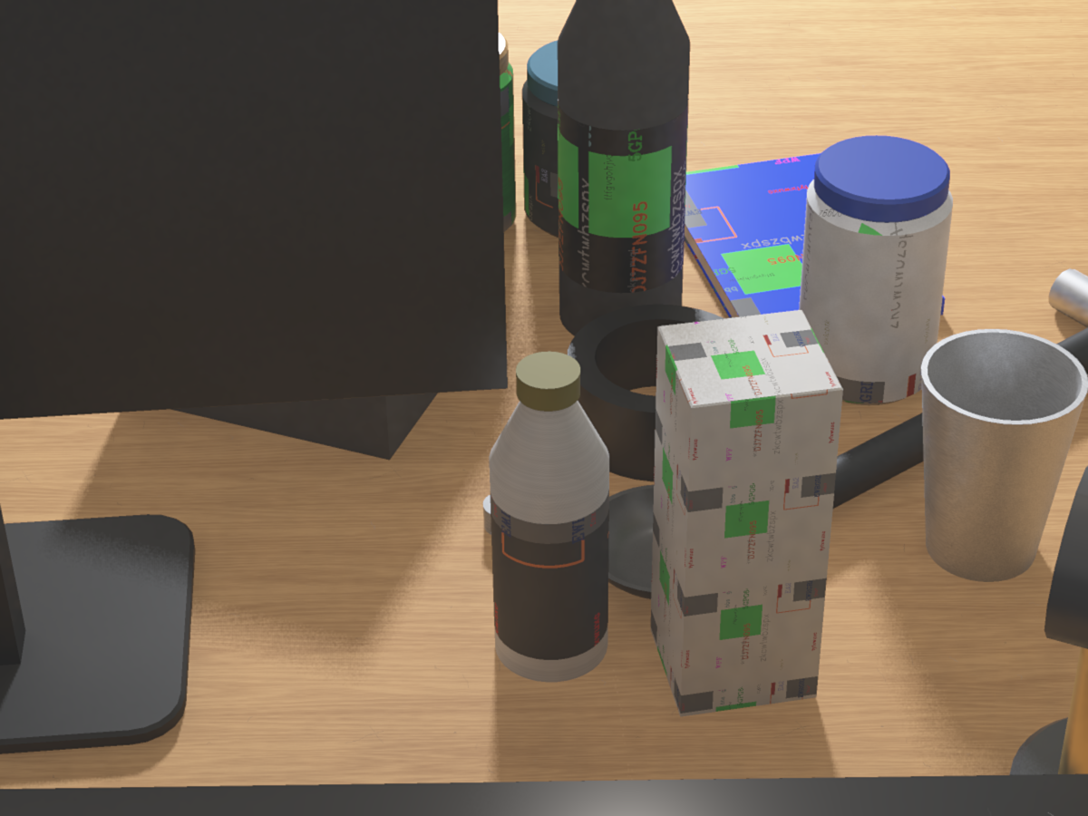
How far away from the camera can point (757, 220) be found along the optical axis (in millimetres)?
1425

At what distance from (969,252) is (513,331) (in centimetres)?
30.5

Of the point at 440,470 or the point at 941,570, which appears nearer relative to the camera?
the point at 941,570

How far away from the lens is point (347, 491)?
1222mm

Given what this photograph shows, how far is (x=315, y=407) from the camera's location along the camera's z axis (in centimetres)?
124.2

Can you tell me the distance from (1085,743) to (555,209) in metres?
0.583

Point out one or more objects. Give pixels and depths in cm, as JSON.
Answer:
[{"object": "cup", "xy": [995, 459], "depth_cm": 109.5}, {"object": "jar", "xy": [876, 262], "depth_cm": 121.8}]

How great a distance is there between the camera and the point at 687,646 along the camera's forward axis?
1.048 metres

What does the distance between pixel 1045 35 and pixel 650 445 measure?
0.630m

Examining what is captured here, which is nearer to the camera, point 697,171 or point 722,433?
point 722,433

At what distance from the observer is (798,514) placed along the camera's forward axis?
1012 millimetres

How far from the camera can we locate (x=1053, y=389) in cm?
114.0

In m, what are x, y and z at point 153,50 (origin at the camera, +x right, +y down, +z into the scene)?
(-0.166, -0.152, 0.936)

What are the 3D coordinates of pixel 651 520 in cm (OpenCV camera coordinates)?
(5.8, 6.1, 118.7)

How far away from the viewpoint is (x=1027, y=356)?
1.144 meters

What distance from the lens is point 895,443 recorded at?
121.2 centimetres

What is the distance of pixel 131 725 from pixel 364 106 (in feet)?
1.068

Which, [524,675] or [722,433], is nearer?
[722,433]
